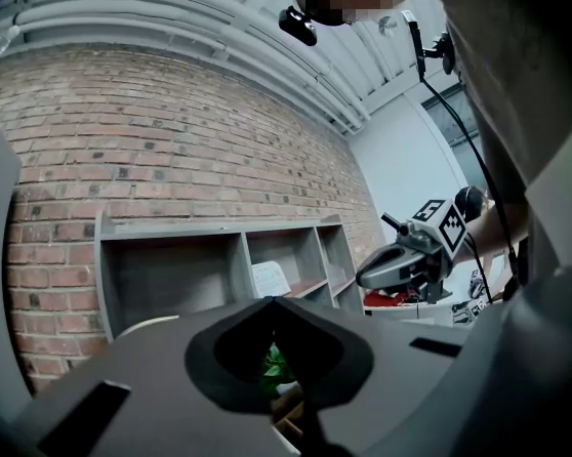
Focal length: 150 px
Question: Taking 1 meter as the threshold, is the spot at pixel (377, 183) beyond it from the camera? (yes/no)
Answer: yes

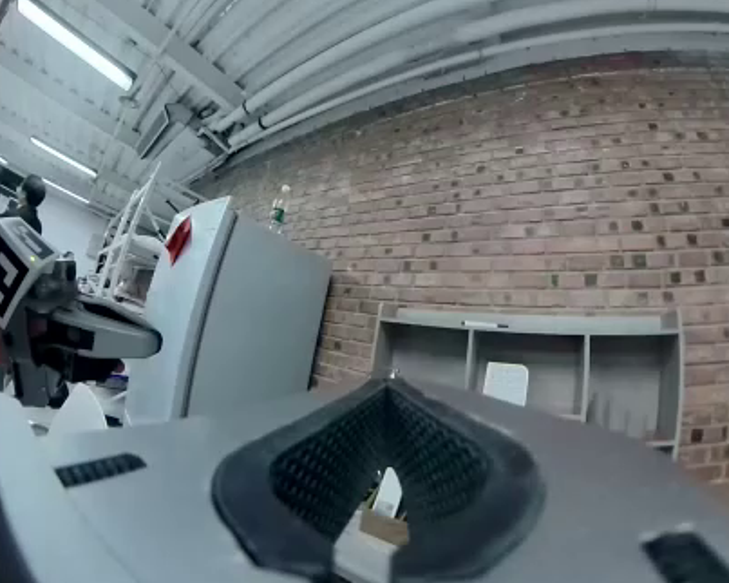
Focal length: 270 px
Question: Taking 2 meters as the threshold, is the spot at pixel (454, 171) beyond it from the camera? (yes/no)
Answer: no

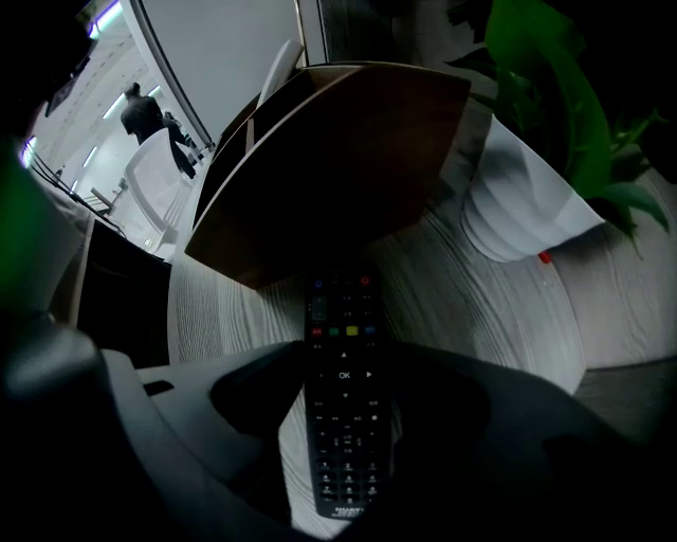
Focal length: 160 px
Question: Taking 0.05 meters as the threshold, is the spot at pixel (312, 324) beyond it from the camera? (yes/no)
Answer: yes

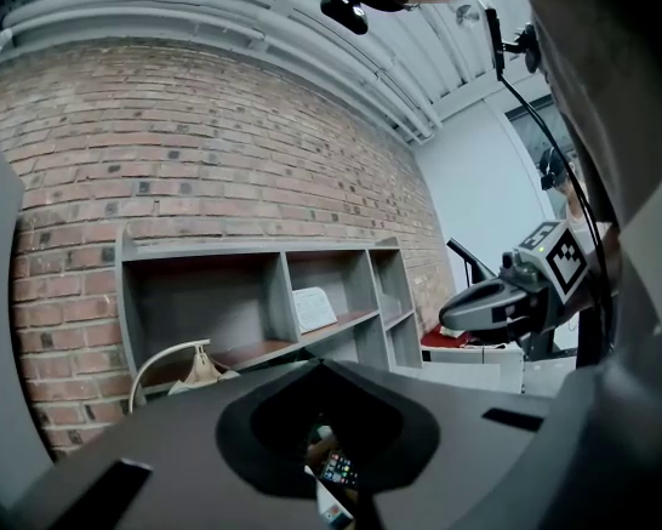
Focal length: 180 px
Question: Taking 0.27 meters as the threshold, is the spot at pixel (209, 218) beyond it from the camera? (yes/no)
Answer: yes

